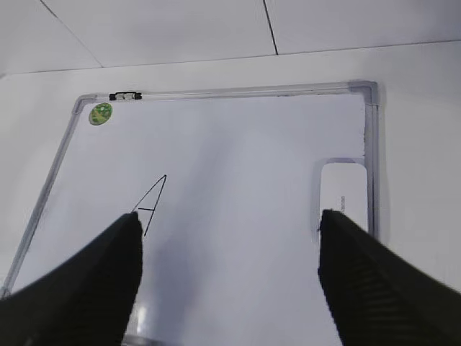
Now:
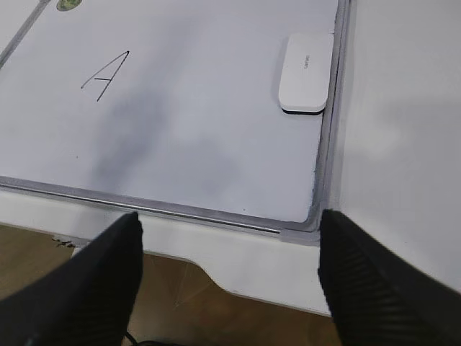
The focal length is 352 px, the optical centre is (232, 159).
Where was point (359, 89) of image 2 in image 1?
[397, 223]
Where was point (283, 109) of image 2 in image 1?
hidden
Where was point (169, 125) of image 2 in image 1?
[215, 267]
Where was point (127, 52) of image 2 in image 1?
[165, 176]
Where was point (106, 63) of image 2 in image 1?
[146, 190]
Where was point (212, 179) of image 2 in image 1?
[264, 333]
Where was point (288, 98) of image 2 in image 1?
hidden
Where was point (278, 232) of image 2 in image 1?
out of view
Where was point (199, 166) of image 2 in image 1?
[250, 316]
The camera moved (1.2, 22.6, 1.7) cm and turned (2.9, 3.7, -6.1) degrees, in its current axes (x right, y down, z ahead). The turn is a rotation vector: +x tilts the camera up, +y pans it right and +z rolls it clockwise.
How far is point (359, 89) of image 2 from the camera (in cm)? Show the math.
In image 1: (397, 223)
Lens distortion: small
Without the rotation = (397, 223) rotated by (-2.9, -3.7, 6.1) degrees = (363, 255)
Parallax in y = 255 - 89 = 166 px
Pixels from centre = 255 - 159 = 96 px
Depth = (focal length · move down - pixels from centre · move ahead) / parallax = (352 · 22.6 - 96 · 1.7) / 166 = (7955.2 - 163.2) / 166 = 7792 / 166 = 46.9 cm
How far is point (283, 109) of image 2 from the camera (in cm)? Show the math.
In image 1: hidden, so can't triangulate
Estimated depth ≈ 46.7 cm
